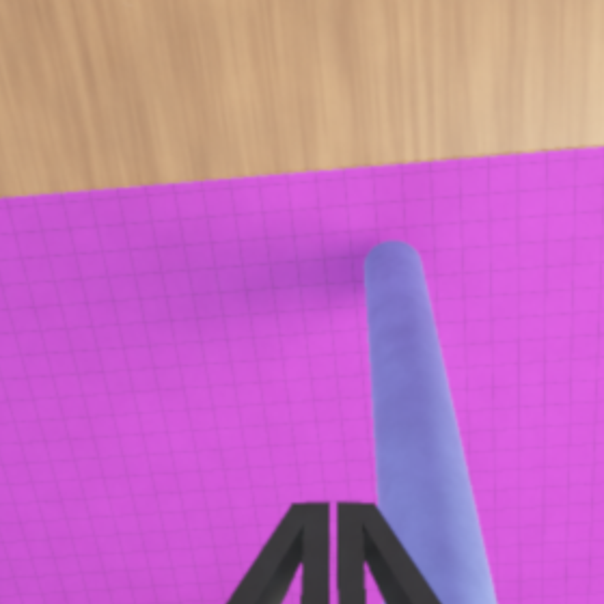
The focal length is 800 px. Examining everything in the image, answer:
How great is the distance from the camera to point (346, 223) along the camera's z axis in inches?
47.51

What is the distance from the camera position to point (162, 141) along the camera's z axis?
1.234 feet

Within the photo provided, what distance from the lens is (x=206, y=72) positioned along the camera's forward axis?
0.36 meters

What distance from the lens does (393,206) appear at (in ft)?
3.90

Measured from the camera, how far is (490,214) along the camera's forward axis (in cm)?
118.9

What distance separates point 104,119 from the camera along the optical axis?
1.223 ft
